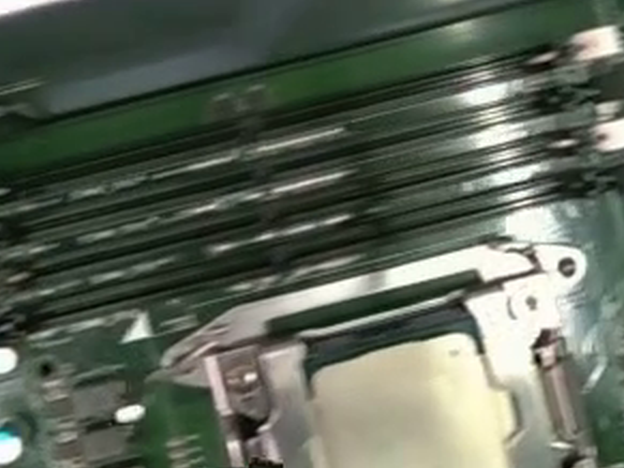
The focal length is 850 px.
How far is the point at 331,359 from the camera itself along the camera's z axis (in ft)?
0.66

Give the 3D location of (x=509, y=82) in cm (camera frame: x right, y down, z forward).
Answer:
(4.6, -3.6, 20.7)

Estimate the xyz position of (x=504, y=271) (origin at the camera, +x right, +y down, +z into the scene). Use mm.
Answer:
(45, 8, 209)

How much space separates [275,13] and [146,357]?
0.09m

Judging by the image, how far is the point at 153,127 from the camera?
197 mm

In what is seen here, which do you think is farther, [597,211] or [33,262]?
[597,211]

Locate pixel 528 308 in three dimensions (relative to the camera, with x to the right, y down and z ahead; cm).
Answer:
(5.0, 1.7, 20.9)

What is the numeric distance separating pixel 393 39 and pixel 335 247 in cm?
5.1

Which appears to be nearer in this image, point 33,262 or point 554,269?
point 33,262

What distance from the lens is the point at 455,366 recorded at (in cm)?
20.4

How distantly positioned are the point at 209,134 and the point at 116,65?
0.101 feet

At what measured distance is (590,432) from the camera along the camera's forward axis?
218 millimetres

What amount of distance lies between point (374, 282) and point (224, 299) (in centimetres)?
3.6

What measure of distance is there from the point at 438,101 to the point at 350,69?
0.073ft

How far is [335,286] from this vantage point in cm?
20.5

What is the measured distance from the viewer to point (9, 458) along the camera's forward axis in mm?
190

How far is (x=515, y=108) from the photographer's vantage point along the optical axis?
0.21 metres

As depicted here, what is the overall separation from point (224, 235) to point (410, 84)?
0.06 m

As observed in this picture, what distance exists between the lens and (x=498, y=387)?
0.678 feet

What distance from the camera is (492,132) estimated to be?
20.8 cm
